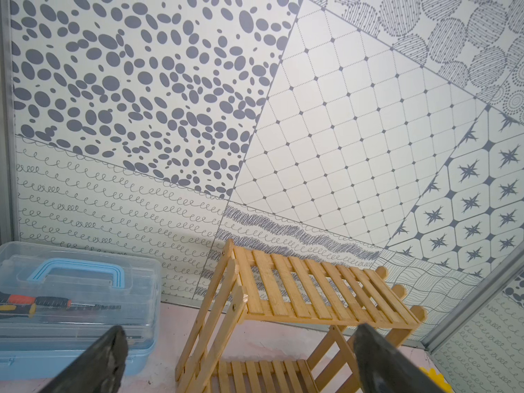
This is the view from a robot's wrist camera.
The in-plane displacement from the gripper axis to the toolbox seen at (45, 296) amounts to 30.2 centimetres left and 19.6 centimetres down.
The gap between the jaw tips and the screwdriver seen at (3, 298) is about 43.0 centimetres.
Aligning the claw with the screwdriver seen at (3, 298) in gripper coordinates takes 34.4 centimetres left and 18.0 centimetres down.
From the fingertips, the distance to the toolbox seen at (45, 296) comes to 41.3 centimetres.
